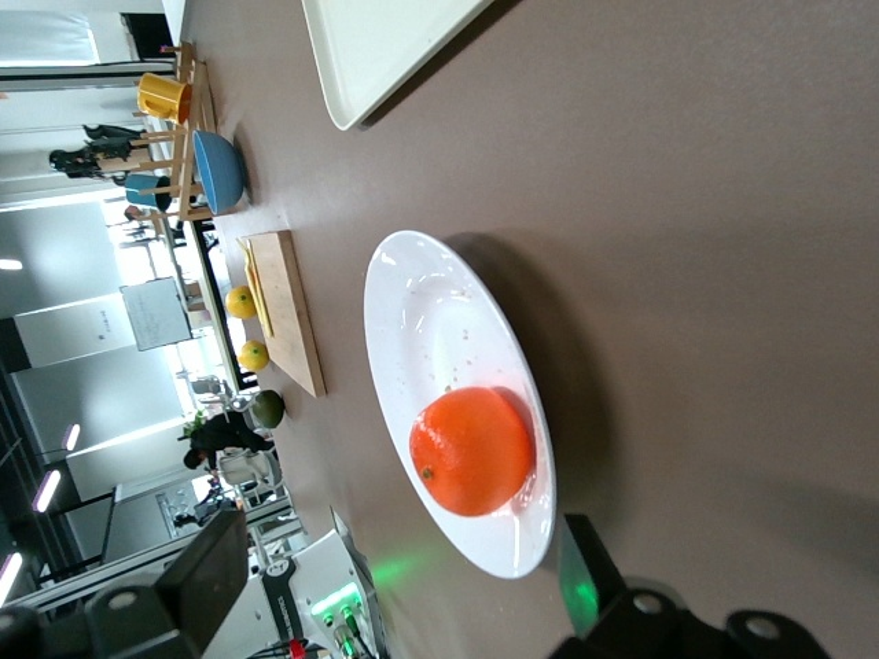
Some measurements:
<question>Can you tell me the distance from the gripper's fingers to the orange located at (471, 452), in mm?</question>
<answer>Around 122 mm to the orange located at (471, 452).</answer>
